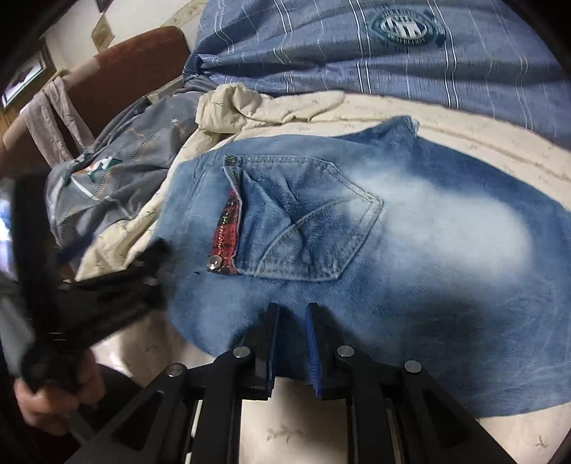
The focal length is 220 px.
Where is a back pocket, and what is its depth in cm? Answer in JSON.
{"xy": [294, 220], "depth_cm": 13.7}
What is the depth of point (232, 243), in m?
0.13
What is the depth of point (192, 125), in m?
0.32
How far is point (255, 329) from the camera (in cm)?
9.4
